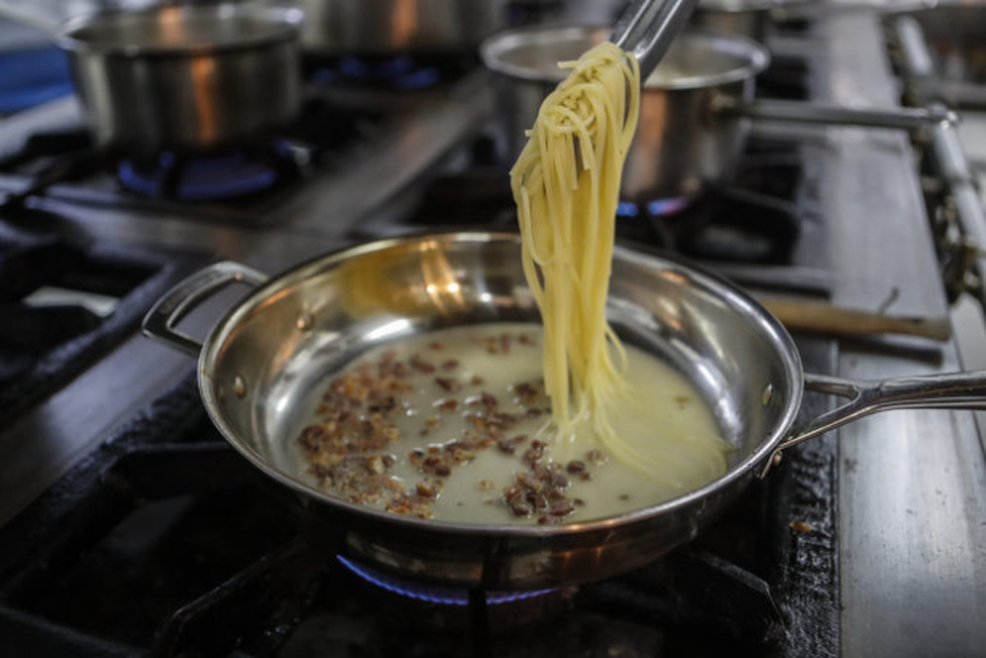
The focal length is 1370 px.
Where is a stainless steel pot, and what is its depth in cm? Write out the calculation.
Location: (669, 103)
Edges: (498, 81), (950, 117)
Size in pixels = √((950 − 498)² + (117 − 81)²) = 453 px
True size ≈ 30.2 cm
Depth = focal length × true size ÷ size in pixels = 1370 × 30.2 ÷ 453 = 91.3 cm
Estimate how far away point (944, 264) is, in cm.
92.2
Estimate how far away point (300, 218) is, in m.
0.97
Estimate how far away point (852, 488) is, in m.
0.70
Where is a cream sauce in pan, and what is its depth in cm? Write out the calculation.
Location: (498, 434)
Edges: (305, 423), (728, 446)
Size in pixels = √((728 − 305)² + (446 − 423)²) = 424 px
True size ≈ 22.8 cm
Depth = focal length × true size ÷ size in pixels = 1370 × 22.8 ÷ 424 = 73.7 cm
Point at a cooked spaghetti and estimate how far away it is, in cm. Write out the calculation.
Location: (579, 236)
Edges: (570, 439), (588, 51)
Size in pixels = √((588 − 570)² + (439 − 51)²) = 388 px
True size ≈ 21.7 cm
Depth = focal length × true size ÷ size in pixels = 1370 × 21.7 ÷ 388 = 76.6 cm
